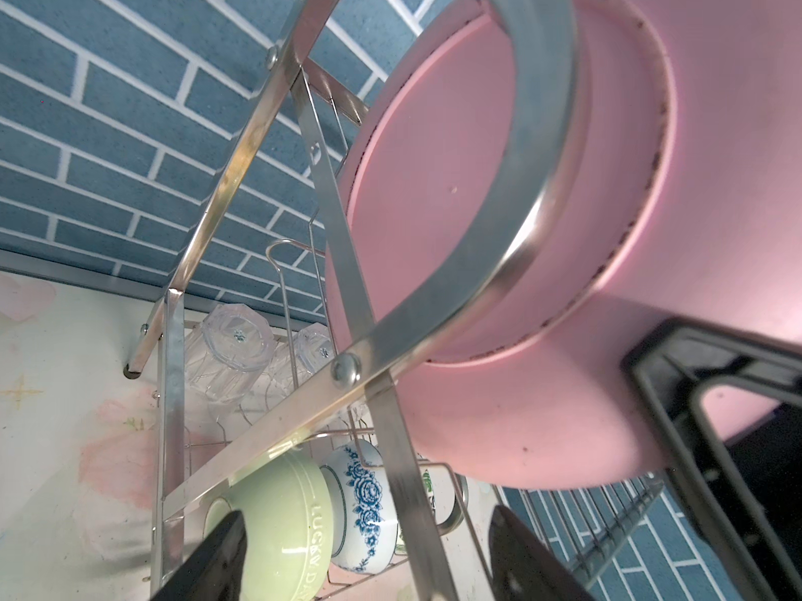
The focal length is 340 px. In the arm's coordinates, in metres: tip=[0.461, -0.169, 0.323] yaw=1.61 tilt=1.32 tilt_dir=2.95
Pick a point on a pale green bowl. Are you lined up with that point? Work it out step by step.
Pale green bowl: at (282, 498)
Going straight down, the gripper lands at: (362, 523)
Offset right in the picture ≈ 0.064 m, ignoring height (the point only appears left of the landing spot because of the viewpoint)
Offset up in the picture ≈ 0.063 m
Picture right, in the arm's axes = (cos(yaw), sin(yaw)) = (cos(1.61), sin(1.61)) = (-0.039, 0.999)
Picture up, in the arm's axes = (-sin(yaw), cos(yaw)) = (-0.999, -0.039)
Move = offset right × picture right + offset up × picture up = 0.064 × (-0.039, 0.999) + 0.063 × (-0.999, -0.039) = (-0.065, 0.061) m
Target = tip + move = (0.461, -0.169) + (-0.065, 0.061) = (0.396, -0.108) m
Distance to move = √((-0.065)² + 0.061²) = 0.089 m
Lined up (within 0.02 m)? 0.089 ≥ 0.02, so no
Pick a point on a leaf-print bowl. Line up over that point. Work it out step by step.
Leaf-print bowl: at (366, 521)
Going straight down, the gripper lands at: (362, 523)
Offset right in the picture ≈ 0.154 m
Offset up in the picture ≈ 0.064 m
Picture right, in the arm's axes = (cos(yaw), sin(yaw)) = (cos(1.61), sin(1.61)) = (-0.039, 0.999)
Picture up, in the arm's axes = (-sin(yaw), cos(yaw)) = (-0.999, -0.039)
Move = offset right × picture right + offset up × picture up = 0.154 × (-0.039, 0.999) + 0.064 × (-0.999, -0.039) = (-0.070, 0.151) m
Target = tip + move = (0.461, -0.169) + (-0.070, 0.151) = (0.391, -0.018) m
Distance to move = √((-0.070)² + 0.151²) = 0.166 m
Already lined up (within 0.02 m)? 0.166 ≥ 0.02, so no
